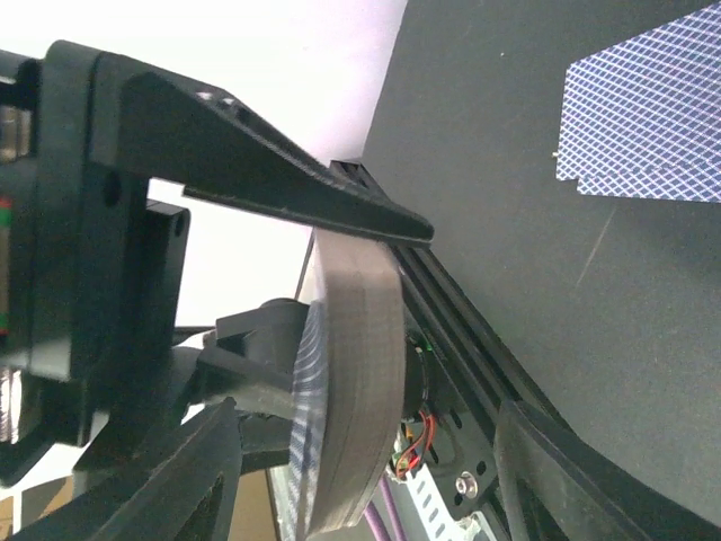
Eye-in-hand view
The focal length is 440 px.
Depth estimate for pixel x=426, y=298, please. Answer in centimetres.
roughly 34.3 cm

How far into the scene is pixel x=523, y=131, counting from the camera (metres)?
roughly 0.263 m

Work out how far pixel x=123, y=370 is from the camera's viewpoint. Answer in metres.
roughly 0.118 m

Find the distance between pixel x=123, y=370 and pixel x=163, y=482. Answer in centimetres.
roughly 6.7 cm

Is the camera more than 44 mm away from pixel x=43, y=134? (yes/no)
yes

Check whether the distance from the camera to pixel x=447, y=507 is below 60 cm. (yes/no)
yes

